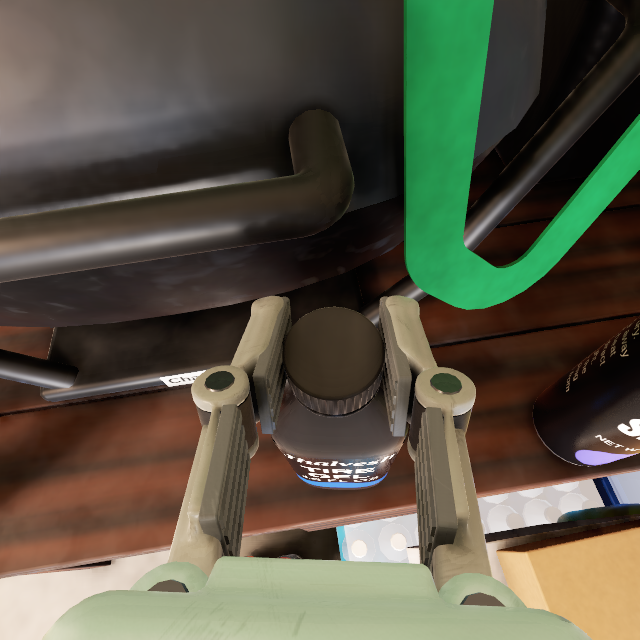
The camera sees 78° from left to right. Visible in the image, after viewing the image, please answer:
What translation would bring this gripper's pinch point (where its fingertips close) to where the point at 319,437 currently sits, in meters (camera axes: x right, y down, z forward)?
(-0.005, 0.039, 0.026)

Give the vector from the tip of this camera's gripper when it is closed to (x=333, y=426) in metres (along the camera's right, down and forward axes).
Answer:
(0.000, 0.033, 0.020)

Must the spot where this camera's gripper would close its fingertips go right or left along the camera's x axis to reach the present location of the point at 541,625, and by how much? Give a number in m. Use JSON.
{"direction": "right", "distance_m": 0.022}

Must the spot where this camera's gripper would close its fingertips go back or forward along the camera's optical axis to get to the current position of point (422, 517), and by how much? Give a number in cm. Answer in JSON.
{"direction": "back", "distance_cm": 5.1}

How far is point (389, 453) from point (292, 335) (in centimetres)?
8.5

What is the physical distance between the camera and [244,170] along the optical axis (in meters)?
0.17

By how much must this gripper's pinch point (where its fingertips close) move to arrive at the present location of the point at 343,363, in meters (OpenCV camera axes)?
(0.003, 0.004, -0.012)

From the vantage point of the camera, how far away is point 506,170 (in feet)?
0.91

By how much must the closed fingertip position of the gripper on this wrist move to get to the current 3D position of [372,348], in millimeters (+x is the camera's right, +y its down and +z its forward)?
(12, 0, -10)

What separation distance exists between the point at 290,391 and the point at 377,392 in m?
0.03

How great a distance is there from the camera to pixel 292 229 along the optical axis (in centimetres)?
13.6

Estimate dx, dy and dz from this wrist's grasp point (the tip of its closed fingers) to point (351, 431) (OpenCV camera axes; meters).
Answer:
(0.008, 0.036, 0.022)

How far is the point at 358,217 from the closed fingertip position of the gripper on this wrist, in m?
0.10

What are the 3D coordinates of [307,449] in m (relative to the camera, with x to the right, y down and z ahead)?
(-0.005, 0.056, 0.170)

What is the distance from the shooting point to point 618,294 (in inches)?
14.94

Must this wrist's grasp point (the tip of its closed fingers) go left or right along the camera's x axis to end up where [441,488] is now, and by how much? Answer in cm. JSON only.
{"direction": "right", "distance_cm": 1.9}

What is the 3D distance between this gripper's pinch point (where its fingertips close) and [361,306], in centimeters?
23.4

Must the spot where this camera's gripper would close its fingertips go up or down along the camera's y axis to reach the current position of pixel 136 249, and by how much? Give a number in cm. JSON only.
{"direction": "up", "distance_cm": 3.3}

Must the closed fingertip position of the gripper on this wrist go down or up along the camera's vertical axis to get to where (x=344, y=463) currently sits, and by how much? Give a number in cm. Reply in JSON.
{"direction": "down", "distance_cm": 6.0}

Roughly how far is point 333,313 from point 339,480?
0.469 feet
